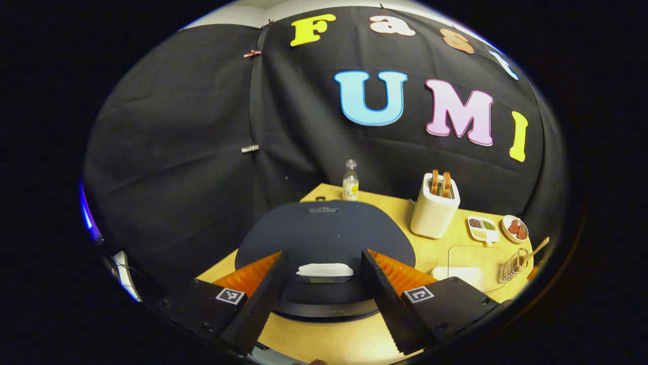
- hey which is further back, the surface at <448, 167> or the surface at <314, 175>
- The surface at <314, 175>
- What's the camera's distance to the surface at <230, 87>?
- 60.2 cm
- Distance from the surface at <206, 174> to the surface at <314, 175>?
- 56.2 cm
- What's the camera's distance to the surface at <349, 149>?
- 73.0 cm
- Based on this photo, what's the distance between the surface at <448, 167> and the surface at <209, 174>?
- 111.4 cm
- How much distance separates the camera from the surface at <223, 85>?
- 56.0 cm
